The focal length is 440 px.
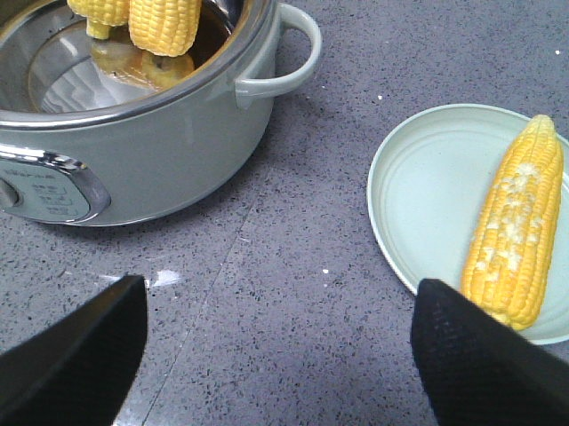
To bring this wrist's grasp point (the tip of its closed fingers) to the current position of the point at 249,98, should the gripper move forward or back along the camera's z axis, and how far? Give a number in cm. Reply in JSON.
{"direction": "forward", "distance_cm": 14.2}

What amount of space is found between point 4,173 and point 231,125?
127 millimetres

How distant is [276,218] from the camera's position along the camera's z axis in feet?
1.147

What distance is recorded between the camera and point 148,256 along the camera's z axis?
327 mm

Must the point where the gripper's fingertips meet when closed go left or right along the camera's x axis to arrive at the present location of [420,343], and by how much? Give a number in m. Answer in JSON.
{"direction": "right", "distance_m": 0.035}

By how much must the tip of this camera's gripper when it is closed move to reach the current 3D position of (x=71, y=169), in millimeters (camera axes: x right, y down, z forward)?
(-113, -46, 115)

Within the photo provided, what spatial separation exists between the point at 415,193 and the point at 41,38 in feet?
1.057

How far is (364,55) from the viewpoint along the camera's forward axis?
441 millimetres

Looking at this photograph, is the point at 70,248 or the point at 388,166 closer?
the point at 70,248

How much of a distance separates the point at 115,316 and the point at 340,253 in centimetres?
25.5

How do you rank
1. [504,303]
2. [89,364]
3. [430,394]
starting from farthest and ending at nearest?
1. [504,303]
2. [430,394]
3. [89,364]

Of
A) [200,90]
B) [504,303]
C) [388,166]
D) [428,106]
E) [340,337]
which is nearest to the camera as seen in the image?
[200,90]

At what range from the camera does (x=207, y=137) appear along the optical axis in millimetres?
267

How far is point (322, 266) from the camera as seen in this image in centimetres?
33.3

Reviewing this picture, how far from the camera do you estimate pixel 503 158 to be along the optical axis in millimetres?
350

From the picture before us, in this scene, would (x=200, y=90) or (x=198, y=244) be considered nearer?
(x=200, y=90)

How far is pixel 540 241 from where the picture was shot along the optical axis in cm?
30.0

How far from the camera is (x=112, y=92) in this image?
0.354 metres

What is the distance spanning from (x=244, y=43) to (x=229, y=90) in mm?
28

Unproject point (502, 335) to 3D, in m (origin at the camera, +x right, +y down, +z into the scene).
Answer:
(0.043, 0.027, 0.089)

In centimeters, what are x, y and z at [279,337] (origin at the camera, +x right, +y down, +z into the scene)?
(-0.4, 9.6, 30.7)

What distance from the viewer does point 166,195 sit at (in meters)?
0.288

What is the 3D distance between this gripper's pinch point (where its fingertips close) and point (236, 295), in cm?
20.5

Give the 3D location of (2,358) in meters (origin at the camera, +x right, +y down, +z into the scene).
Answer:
(-0.049, 0.028, 0.077)

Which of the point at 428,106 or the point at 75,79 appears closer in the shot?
the point at 75,79

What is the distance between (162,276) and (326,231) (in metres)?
0.128

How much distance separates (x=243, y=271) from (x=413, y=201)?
0.483 ft
